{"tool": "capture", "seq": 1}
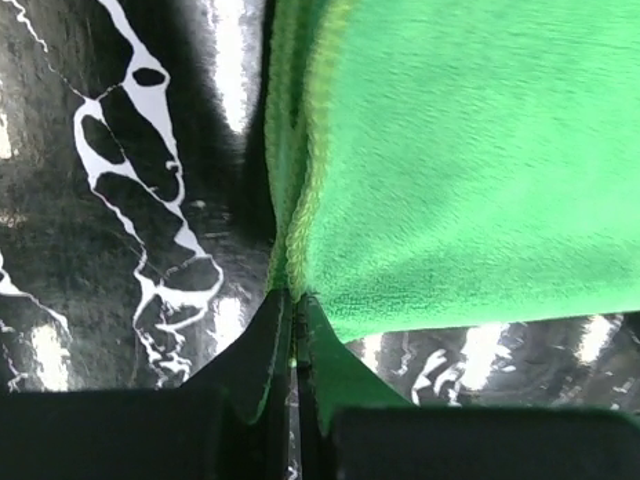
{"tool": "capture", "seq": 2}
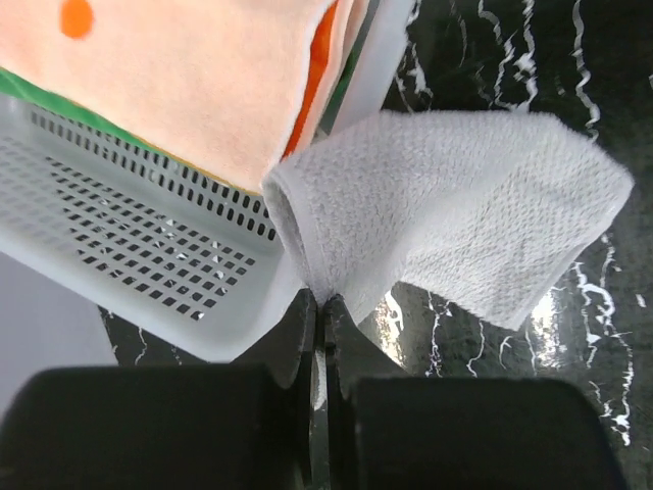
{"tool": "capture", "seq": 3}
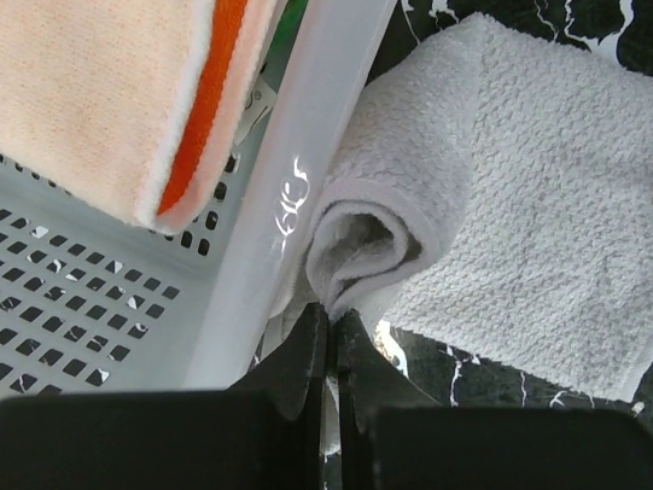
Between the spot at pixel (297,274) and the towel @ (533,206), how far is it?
10.6 centimetres.

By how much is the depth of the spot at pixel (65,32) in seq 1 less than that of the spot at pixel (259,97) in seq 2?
7.3 centimetres.

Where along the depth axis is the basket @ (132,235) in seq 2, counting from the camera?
29.5 centimetres.

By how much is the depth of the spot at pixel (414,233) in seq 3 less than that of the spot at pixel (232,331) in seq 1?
5.6 centimetres.

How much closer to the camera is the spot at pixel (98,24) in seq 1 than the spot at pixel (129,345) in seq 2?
28.2 centimetres.

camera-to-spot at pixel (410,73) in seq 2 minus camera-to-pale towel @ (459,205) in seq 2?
8.1 centimetres.

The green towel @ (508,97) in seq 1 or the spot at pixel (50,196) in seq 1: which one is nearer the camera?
The spot at pixel (50,196) in seq 1.

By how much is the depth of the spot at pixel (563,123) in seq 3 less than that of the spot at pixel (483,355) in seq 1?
6.1 centimetres.

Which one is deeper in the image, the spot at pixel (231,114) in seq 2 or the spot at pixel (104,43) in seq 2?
The spot at pixel (104,43) in seq 2.

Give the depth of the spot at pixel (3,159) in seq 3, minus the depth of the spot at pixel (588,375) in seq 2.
-4.0 centimetres.

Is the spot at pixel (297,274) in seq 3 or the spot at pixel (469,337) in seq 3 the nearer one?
The spot at pixel (297,274) in seq 3.

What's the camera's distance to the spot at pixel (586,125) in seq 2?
24.7 centimetres.

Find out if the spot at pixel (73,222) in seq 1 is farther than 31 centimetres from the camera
No.

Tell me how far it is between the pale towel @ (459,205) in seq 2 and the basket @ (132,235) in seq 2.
23.5 centimetres.

